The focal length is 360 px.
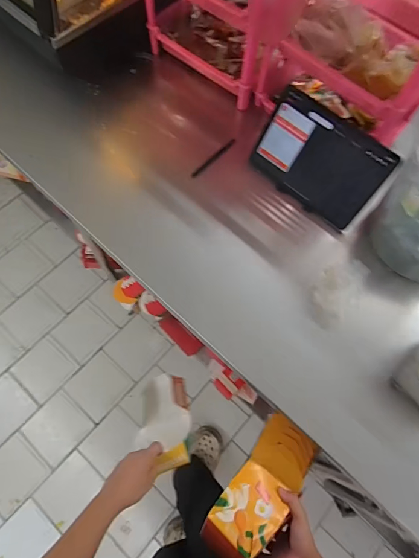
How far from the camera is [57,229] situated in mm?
1606

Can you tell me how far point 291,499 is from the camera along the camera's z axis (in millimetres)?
595

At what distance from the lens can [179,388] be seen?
788 mm

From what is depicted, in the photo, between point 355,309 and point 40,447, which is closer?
point 355,309

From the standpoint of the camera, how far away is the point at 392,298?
2.434 feet

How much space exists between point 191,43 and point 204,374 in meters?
1.08

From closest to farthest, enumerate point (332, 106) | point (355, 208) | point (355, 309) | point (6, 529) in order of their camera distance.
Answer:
point (355, 309)
point (355, 208)
point (332, 106)
point (6, 529)

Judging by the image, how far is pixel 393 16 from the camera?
1.736ft

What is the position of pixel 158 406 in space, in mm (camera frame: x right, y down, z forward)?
(-111, 279, 779)

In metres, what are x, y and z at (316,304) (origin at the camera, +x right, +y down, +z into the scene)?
(0.196, 0.046, 0.647)

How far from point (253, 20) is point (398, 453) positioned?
806mm

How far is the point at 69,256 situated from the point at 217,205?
1026 millimetres

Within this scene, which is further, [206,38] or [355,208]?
[206,38]

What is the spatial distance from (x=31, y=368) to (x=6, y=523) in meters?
0.53

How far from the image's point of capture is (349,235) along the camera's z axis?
28.69 inches

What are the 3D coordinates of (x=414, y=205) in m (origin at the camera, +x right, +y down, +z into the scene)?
(0.322, -0.116, 0.555)

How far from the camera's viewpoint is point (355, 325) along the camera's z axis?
62.9 cm

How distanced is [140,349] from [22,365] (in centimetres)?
46.8

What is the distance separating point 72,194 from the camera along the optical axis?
4.065 feet

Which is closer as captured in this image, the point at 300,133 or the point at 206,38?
the point at 300,133

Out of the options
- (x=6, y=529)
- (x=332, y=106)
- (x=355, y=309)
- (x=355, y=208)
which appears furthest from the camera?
(x=6, y=529)

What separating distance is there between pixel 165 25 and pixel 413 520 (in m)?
1.07

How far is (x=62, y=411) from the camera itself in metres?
1.40
